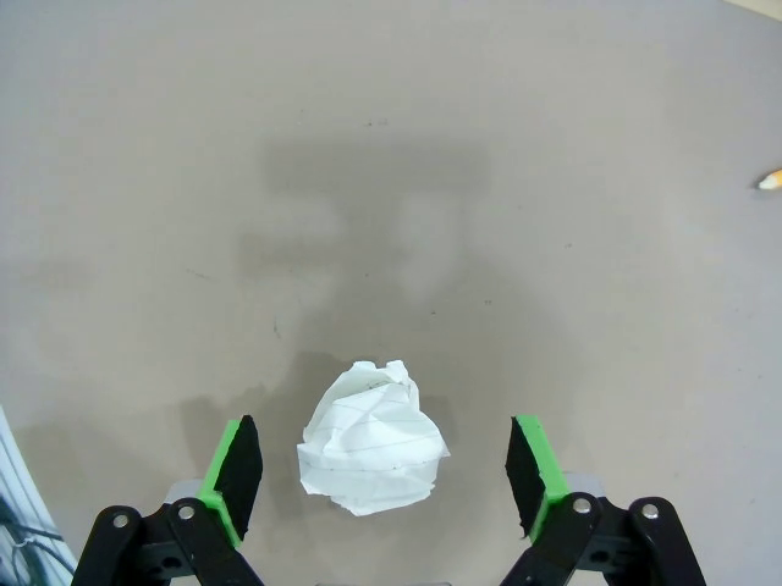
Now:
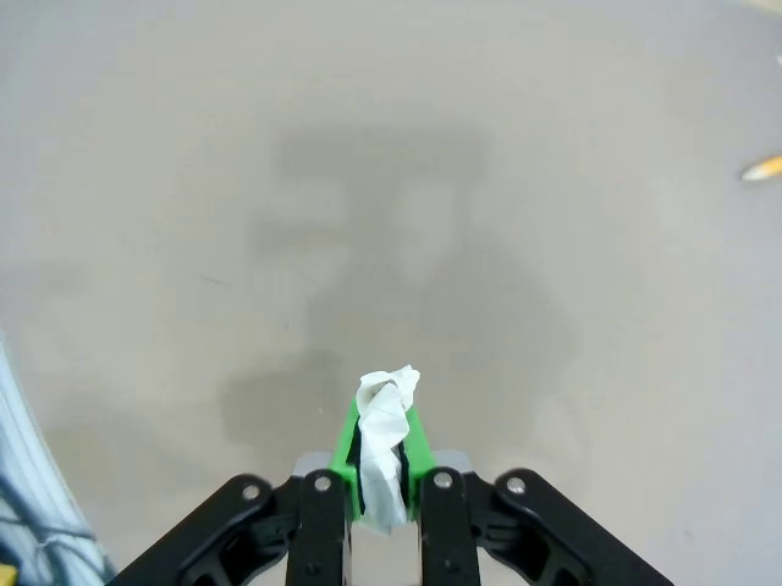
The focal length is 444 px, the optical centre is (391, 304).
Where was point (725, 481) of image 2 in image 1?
[725, 504]
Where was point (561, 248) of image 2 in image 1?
[567, 256]
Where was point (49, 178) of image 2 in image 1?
[29, 165]
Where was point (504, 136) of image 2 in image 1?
[509, 134]
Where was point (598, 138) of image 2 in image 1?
[608, 141]
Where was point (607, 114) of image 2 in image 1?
[618, 116]
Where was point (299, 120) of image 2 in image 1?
[291, 109]
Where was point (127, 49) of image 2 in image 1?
[116, 31]
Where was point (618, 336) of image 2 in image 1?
[624, 351]
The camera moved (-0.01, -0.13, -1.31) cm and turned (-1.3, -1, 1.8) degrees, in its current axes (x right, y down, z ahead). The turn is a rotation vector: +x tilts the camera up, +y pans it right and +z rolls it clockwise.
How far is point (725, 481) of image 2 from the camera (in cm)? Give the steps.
Same point in image 1: (725, 504)
Lens distortion: too large to triangulate
Estimated depth ≈ 19.9 cm
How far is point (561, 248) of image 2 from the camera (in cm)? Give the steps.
Same point in image 1: (567, 256)
Lens distortion: too large to triangulate
Estimated depth ≈ 16.8 cm
